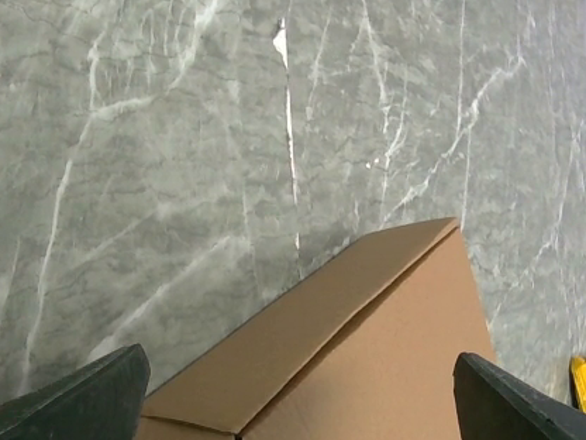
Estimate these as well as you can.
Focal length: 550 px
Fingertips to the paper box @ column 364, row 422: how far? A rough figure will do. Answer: 8 centimetres
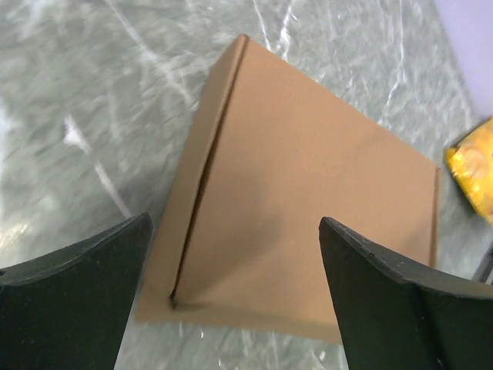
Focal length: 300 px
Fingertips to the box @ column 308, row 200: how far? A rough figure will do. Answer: 9 centimetres
